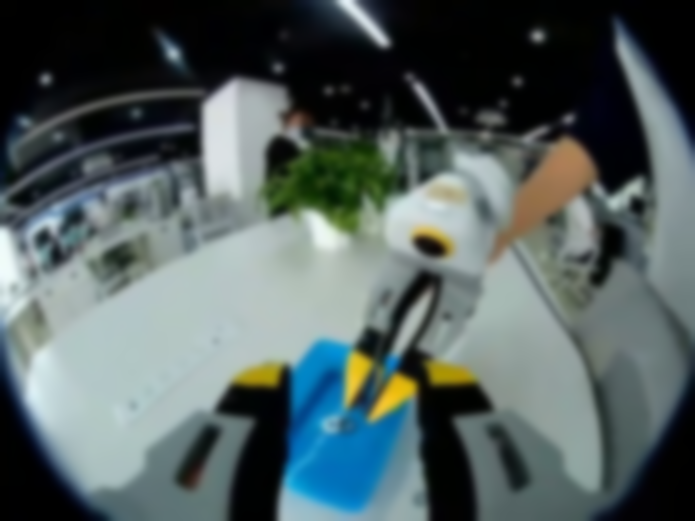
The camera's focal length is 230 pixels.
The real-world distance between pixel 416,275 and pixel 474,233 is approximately 6.7 centimetres.
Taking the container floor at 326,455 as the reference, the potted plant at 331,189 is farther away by 39.9 centimetres.
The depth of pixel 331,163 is 57.2 centimetres.
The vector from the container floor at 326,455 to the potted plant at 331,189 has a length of 54.6 centimetres.
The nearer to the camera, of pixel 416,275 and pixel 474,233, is pixel 474,233.
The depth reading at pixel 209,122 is 250.9 centimetres.
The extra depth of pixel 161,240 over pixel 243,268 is 112.6 centimetres.
